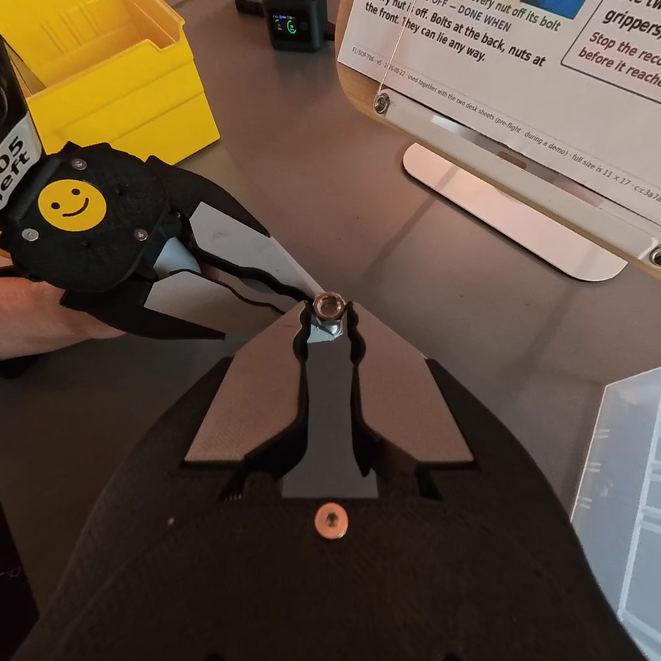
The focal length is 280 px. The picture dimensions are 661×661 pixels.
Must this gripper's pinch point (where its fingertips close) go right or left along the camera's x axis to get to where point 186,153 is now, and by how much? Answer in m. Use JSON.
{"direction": "left", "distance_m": 0.166}

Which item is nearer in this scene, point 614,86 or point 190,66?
point 614,86

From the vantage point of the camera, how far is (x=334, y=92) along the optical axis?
1.146 ft

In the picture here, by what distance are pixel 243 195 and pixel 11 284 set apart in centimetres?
20.3

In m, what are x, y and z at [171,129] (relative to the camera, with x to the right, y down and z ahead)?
(-0.167, -0.212, 0.292)

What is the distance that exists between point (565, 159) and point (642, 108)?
31 mm

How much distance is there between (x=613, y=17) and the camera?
0.13 meters

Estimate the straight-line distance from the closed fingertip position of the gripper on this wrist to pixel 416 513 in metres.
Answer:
0.11

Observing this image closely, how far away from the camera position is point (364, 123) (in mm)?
325

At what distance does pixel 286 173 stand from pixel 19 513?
1.223ft

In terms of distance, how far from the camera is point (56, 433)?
225 millimetres

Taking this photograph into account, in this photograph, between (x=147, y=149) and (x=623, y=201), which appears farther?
(x=147, y=149)

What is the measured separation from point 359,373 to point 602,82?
0.649 ft

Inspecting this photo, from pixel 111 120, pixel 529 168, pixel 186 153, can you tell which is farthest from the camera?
pixel 186 153

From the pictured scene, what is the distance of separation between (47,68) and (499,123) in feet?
1.69

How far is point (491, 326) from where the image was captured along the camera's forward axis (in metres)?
0.23

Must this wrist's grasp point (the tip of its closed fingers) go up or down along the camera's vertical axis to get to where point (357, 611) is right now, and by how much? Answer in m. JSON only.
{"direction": "down", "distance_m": 0.054}

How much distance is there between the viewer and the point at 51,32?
1.051 feet

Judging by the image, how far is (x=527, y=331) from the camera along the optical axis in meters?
0.22

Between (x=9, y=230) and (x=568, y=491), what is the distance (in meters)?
0.34

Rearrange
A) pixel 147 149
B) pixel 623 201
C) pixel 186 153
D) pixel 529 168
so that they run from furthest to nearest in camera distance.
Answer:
pixel 186 153 > pixel 147 149 > pixel 529 168 > pixel 623 201

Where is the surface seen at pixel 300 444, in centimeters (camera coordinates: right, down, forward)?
(-0.8, 3.0, 7.2)

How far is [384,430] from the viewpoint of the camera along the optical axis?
0.231ft

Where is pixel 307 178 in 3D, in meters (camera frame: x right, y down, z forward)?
(-0.025, -0.166, 0.302)

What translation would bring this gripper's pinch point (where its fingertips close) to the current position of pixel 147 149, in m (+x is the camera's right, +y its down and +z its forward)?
(-0.193, -0.177, 0.141)

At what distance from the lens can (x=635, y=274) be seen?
23.3cm

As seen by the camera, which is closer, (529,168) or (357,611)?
(357,611)
